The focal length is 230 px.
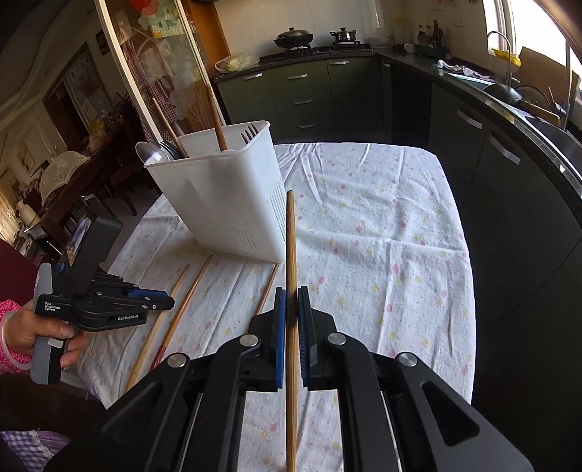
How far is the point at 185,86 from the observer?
1.17 meters

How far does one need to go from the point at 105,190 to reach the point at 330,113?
287.5cm

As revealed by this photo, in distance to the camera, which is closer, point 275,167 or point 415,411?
point 415,411

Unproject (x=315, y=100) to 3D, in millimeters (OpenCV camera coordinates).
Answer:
(197, -1065, 1574)

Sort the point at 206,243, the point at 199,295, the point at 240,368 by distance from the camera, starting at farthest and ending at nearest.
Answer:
the point at 206,243
the point at 199,295
the point at 240,368

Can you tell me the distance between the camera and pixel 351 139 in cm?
181.8

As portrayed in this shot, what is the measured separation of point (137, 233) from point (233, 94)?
1.63m

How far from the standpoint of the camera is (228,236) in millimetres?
264

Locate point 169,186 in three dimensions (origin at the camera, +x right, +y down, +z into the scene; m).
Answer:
(-0.131, -0.055, 0.221)

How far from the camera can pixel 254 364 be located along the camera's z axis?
0.231 ft

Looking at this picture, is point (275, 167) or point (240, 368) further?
point (275, 167)

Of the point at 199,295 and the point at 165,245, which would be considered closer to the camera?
the point at 199,295

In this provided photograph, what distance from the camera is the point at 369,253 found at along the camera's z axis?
259 mm

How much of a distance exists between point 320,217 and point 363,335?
0.561 ft

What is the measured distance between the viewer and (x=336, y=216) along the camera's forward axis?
0.31 m

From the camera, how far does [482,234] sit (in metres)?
0.51

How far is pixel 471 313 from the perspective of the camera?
18.0 cm

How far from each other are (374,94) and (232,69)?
1.12 meters

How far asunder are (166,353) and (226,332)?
89 millimetres

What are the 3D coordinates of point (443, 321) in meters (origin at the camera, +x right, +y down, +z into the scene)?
(0.158, 0.087, 0.188)

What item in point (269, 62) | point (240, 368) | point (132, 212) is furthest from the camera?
point (132, 212)

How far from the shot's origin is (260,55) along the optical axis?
168.6 centimetres

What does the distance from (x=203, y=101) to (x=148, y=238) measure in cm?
146.7
